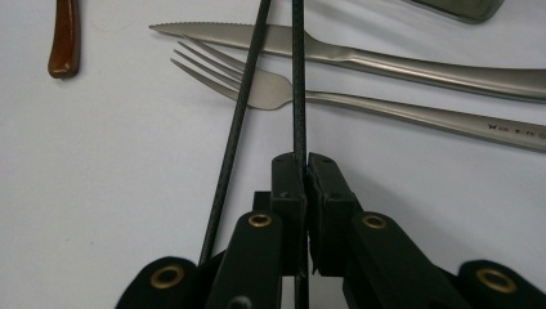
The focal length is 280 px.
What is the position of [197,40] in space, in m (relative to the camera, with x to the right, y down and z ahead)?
(-0.046, -0.070, 0.172)

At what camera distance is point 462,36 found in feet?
0.493

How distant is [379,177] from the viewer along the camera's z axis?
5.05 inches

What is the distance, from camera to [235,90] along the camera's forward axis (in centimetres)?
15.6

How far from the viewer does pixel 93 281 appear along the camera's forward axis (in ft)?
0.423

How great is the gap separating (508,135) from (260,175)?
0.114 metres

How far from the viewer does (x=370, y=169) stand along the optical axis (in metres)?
0.130

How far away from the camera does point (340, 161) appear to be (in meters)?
0.133

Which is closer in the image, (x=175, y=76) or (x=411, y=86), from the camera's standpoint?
(x=411, y=86)

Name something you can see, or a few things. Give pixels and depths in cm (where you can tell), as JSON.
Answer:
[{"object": "fork", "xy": [271, 88], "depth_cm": 15.3}, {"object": "knife", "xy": [309, 41]}, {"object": "wooden spoon handle", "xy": [62, 39], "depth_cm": 18.0}]

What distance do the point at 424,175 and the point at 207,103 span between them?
11.5cm

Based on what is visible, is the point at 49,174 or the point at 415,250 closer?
the point at 415,250

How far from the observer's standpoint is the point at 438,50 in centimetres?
14.8

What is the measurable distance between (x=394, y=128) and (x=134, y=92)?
146 mm

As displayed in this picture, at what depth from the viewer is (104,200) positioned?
143 mm

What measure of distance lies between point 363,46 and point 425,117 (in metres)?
0.052

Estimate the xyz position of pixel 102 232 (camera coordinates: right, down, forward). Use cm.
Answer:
(-8.4, 3.8, 13.7)
